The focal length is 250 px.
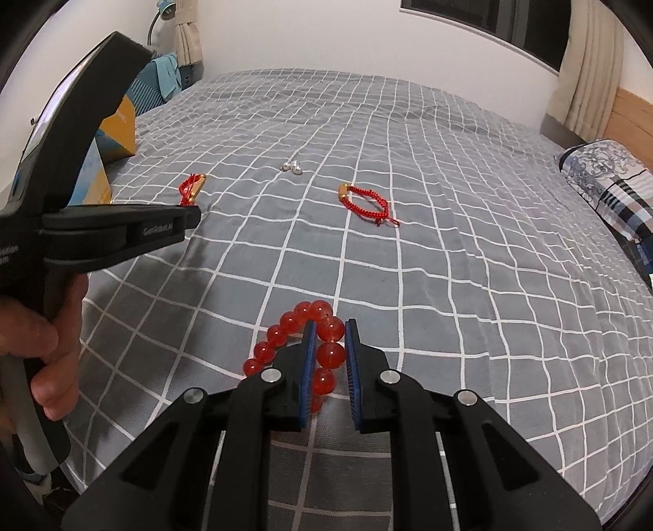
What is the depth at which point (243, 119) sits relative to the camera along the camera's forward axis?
0.53 m

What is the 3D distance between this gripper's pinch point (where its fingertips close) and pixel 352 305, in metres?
0.06

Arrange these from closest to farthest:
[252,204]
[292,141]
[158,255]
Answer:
[158,255], [252,204], [292,141]

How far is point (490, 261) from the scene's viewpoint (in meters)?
0.23

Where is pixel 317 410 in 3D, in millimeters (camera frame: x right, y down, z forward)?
(-9, 82, 127)

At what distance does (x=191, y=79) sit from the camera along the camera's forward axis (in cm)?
89.5

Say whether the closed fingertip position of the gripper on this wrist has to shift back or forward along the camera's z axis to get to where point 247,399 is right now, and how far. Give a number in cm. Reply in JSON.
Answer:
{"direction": "back", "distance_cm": 6.4}

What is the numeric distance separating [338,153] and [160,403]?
39.0 centimetres

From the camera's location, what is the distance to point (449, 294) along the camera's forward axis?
196 mm

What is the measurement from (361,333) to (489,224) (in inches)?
8.99

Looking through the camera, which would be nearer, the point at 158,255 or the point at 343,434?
the point at 343,434

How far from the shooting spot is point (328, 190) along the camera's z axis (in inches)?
11.08

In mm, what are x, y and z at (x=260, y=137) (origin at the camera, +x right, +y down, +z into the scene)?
(-138, -243, 417)

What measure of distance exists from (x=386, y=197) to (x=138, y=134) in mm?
692

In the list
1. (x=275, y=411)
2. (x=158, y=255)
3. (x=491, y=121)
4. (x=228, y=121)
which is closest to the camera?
(x=275, y=411)

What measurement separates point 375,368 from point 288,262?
134 mm

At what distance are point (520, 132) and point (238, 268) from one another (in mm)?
1118

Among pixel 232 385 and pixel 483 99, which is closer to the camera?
pixel 232 385

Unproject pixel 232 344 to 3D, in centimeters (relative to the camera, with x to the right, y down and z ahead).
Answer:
(-6.7, 5.1, 15.3)

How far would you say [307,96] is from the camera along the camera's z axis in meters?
0.70

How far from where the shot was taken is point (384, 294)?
191mm

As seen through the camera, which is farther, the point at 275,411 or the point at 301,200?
the point at 301,200

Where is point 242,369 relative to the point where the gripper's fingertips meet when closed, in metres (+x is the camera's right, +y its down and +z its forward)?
(-0.059, 0.028, 0.013)

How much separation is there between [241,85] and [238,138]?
2.023 feet

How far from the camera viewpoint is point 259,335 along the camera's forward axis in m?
0.16

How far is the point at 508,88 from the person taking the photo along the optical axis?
2.298 feet

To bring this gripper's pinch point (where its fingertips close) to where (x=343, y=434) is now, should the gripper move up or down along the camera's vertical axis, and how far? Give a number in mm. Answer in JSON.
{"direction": "down", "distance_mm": 58}
